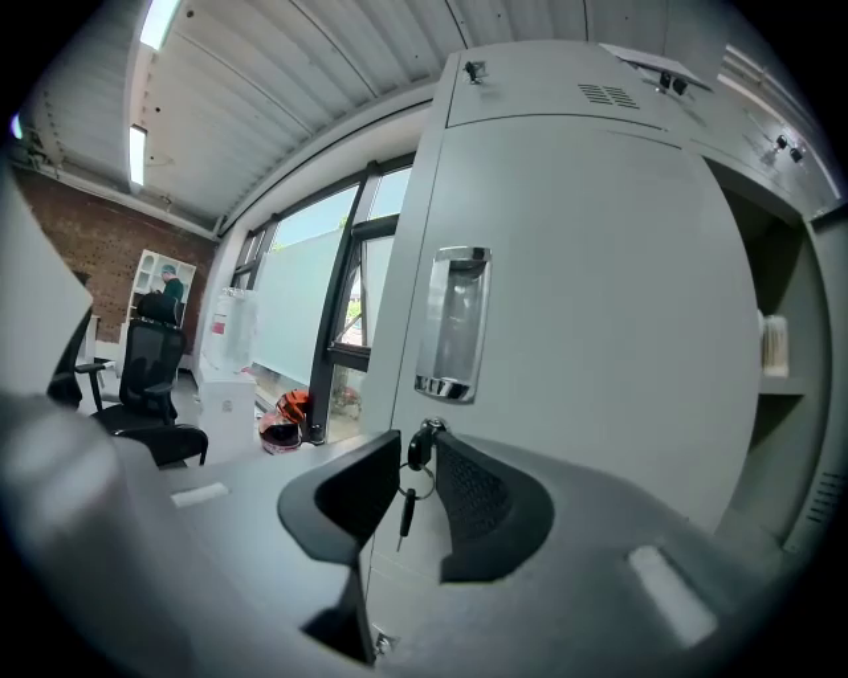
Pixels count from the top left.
<question>is the shiny silver handle at (453, 326) thinner than 8 cm across</question>
<answer>yes</answer>
<question>If I drew a straight line from the tall grey metal locker door at (598, 291) to the shiny silver handle at (453, 326), how long would it be? Tell me briefly.</question>
<answer>About 9.2 cm apart.</answer>
